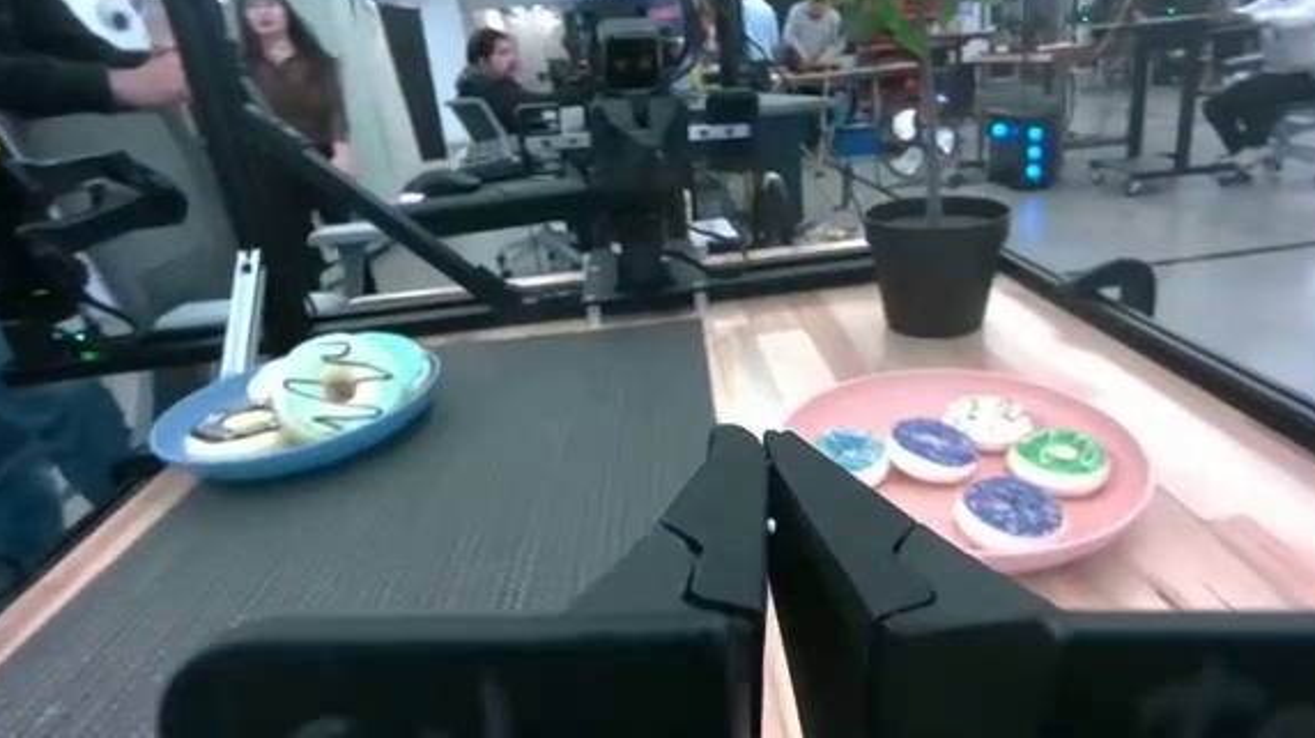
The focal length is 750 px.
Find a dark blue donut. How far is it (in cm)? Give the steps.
Position in the image: (929, 437)
Edges: (900, 423), (976, 461)
Size in the image = √((976 − 900)² + (461 − 423)²) = 85 px
Real size ≈ 4.6 cm
Distance from the camera = focal length × real size / size in the image = 750 × 4.6 / 85 = 40.6 cm
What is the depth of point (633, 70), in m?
0.582
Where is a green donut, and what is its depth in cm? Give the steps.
Position in the image: (1063, 451)
Edges: (1017, 452), (1106, 452)
Size in the image = 1106 − 1017 = 89 px
Real size ≈ 4.5 cm
Distance from the camera = focal length × real size / size in the image = 750 × 4.5 / 89 = 37.9 cm
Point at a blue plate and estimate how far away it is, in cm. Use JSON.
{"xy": [219, 396], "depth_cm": 56.7}
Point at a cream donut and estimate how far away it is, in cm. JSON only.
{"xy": [343, 385], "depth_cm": 51.1}
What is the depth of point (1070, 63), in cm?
390.2
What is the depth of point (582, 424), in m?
0.536
